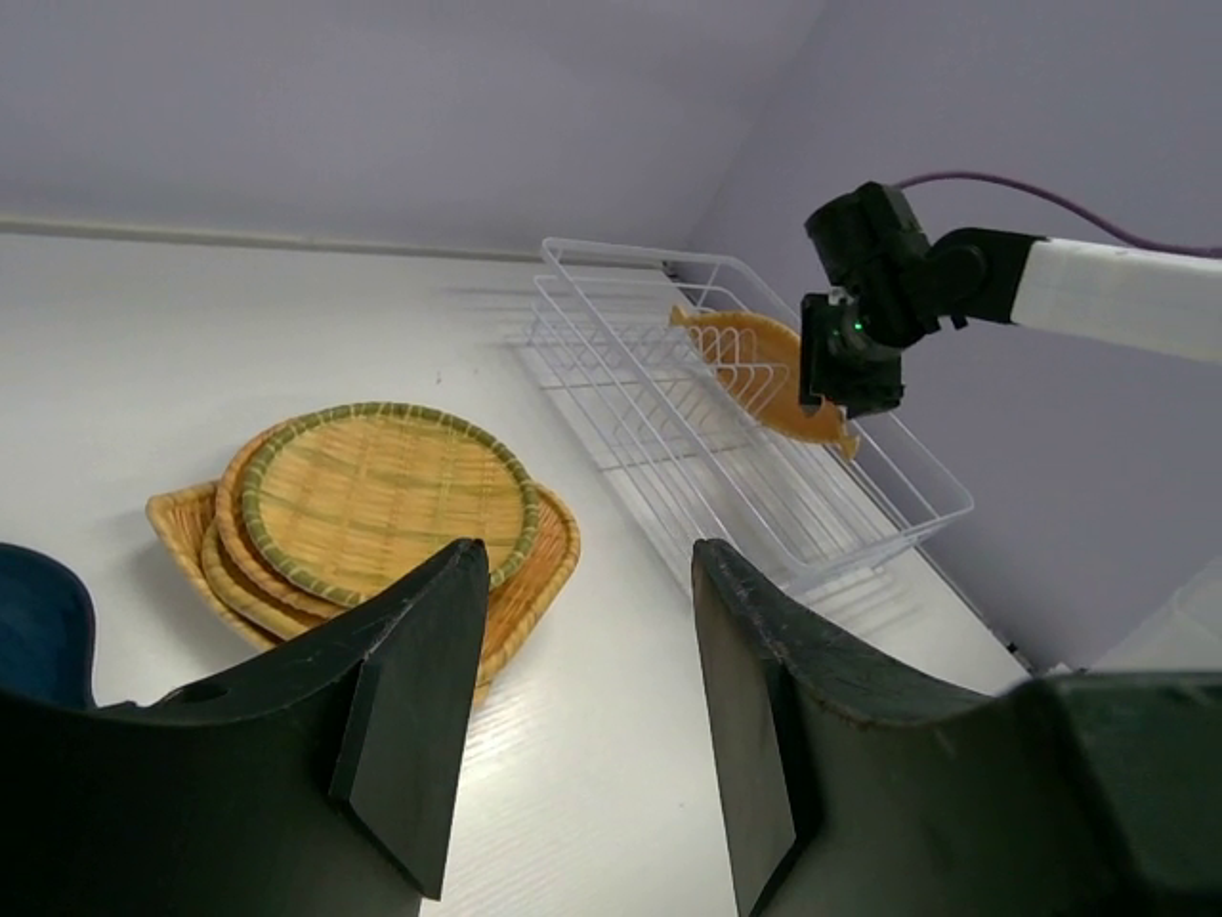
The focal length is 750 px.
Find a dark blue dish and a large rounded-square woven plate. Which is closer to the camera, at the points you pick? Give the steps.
Dark blue dish: at (44, 600), depth ≈ 37.2 cm
Large rounded-square woven plate: at (354, 491), depth ≈ 47.1 cm
Depths: 37.2 < 47.1
Closer to the camera: dark blue dish
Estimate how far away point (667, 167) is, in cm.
96.8
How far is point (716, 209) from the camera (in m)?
1.050
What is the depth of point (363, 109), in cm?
70.5
